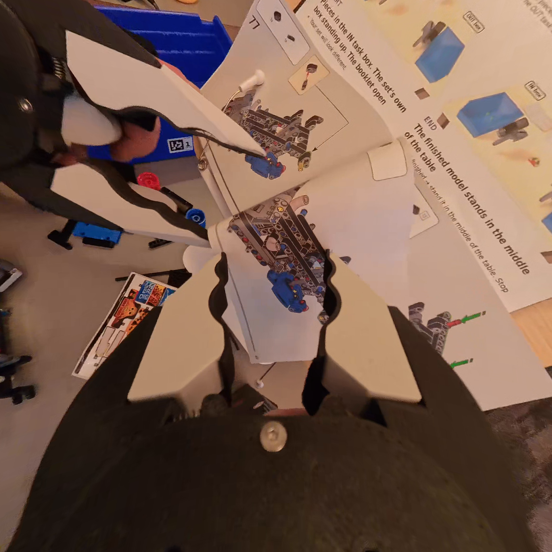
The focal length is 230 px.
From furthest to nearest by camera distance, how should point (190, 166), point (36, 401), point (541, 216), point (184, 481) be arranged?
1. point (190, 166)
2. point (36, 401)
3. point (541, 216)
4. point (184, 481)

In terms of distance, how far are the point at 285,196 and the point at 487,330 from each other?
15.7 cm

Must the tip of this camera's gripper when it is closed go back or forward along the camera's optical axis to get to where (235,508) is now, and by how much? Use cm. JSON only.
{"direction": "back", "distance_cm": 11.2}

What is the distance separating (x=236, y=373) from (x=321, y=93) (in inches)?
13.10

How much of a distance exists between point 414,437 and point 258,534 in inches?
1.50

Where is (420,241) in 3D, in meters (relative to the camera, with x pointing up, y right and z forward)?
(0.023, 0.094, 0.151)

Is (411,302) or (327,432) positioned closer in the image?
(327,432)

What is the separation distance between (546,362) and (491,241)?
0.082 m

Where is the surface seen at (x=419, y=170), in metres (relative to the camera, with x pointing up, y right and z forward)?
(0.073, 0.099, 0.161)

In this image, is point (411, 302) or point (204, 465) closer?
point (204, 465)

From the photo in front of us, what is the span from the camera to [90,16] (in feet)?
0.339

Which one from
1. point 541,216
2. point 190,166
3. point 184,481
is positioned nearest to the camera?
point 184,481

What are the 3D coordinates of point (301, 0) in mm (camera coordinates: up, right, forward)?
(228, 21, 191)

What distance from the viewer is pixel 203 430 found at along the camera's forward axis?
5.0 centimetres

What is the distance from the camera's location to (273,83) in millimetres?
199

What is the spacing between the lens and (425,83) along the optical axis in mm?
159

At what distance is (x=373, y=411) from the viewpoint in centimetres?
6.2

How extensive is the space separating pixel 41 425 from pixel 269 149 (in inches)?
15.18

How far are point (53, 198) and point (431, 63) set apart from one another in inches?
10.09

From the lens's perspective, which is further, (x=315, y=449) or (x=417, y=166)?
(x=417, y=166)

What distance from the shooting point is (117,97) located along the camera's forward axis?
0.384ft

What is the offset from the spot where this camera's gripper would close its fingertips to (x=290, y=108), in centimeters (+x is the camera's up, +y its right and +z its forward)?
(12.0, 1.1, 3.4)

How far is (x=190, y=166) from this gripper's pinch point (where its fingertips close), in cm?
36.5

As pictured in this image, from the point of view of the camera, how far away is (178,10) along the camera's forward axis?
50.4 cm

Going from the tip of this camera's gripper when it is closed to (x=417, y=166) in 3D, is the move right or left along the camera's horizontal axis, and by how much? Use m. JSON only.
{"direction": "right", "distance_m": 0.098}

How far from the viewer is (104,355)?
0.299 m

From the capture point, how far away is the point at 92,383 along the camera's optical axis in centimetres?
6.3
